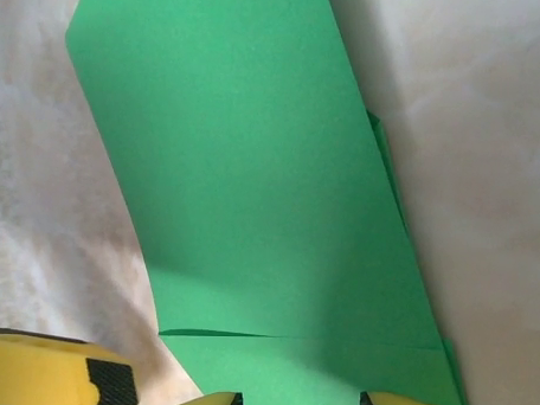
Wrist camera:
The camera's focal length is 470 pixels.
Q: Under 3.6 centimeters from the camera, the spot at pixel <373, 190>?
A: no
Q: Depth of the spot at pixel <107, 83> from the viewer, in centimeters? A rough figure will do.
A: approximately 15 centimeters
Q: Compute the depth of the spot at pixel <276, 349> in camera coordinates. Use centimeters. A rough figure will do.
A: approximately 11 centimeters
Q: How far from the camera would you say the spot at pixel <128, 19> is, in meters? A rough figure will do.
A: approximately 0.13 meters
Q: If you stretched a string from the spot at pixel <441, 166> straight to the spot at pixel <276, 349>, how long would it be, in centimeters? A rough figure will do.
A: approximately 6 centimeters
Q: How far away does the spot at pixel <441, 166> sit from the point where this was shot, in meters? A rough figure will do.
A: approximately 0.07 meters
